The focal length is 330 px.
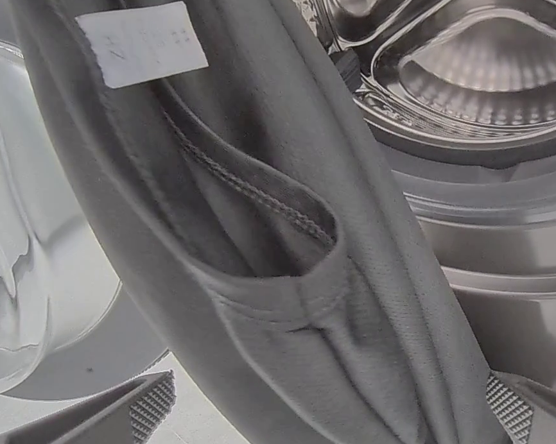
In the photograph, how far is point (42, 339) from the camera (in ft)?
0.674

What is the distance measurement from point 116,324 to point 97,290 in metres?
0.057

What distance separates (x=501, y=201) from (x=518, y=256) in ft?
0.161

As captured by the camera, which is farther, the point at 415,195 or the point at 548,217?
the point at 415,195

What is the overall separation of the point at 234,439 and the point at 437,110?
2.015 feet

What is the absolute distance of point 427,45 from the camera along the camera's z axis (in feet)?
1.333

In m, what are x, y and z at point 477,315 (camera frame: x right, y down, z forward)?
(0.165, 0.080, 0.243)

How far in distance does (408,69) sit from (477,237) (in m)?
0.352

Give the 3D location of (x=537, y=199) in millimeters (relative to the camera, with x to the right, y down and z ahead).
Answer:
(151, -12, 159)

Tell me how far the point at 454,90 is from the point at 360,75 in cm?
14.9

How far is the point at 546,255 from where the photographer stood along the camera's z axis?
0.581ft

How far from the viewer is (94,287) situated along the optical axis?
264mm

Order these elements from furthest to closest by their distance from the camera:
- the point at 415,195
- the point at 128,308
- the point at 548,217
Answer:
the point at 128,308, the point at 415,195, the point at 548,217

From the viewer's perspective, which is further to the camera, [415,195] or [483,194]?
[415,195]

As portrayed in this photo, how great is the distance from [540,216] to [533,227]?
0.011 metres

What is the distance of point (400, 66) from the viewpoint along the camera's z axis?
0.455m

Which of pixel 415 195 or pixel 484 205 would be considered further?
pixel 415 195

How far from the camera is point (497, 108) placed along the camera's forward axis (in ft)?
1.243

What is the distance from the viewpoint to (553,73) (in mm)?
313

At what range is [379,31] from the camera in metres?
0.436

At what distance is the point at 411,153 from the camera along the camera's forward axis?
0.266 meters

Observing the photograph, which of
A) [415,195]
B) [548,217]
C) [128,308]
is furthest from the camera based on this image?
[128,308]

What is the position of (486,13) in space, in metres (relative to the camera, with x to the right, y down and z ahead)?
(0.257, -0.265, 0.324)
